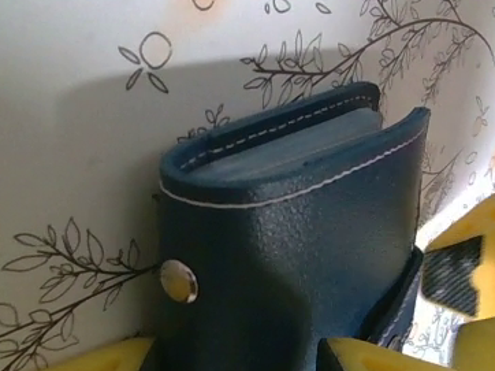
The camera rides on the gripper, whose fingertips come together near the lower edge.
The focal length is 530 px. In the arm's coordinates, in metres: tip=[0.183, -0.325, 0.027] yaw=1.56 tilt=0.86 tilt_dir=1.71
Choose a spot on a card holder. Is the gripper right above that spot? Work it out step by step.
Card holder: at (287, 248)
Going straight down, the gripper lands at: (243, 361)
Error right in the picture: about 0.000 m
Error up in the picture: about 0.025 m
Picture right, in the arm's axes = (cos(yaw), sin(yaw)) = (cos(1.56), sin(1.56)) = (0.011, 1.000)
Picture up, in the arm's axes = (-sin(yaw), cos(yaw)) = (-1.000, 0.011)
Move = error right * picture right + error up * picture up = 0.000 * (0.011, 1.000) + 0.025 * (-1.000, 0.011) = (-0.025, 0.000) m
Goal = tip + move = (0.183, -0.325) + (-0.025, 0.000) = (0.158, -0.325) m
Length of the move = sqrt((-0.025)^2 + 0.000^2) = 0.025 m
Lined up (within 0.02 m)? 0.025 >= 0.02, so no
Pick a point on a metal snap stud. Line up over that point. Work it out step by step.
Metal snap stud: at (178, 278)
Going straight down, the gripper lands at: (243, 361)
Error right in the picture: about -0.013 m
Error up in the picture: about 0.023 m
Picture right, in the arm's axes = (cos(yaw), sin(yaw)) = (cos(1.56), sin(1.56)) = (0.011, 1.000)
Picture up, in the arm's axes = (-sin(yaw), cos(yaw)) = (-1.000, 0.011)
Move = error right * picture right + error up * picture up = -0.013 * (0.011, 1.000) + 0.023 * (-1.000, 0.011) = (-0.023, -0.013) m
Goal = tip + move = (0.183, -0.325) + (-0.023, -0.013) = (0.160, -0.338) m
Length of the move = sqrt((-0.023)^2 + (-0.013)^2) = 0.026 m
Lined up before moving (within 0.02 m)? 0.026 >= 0.02, so no
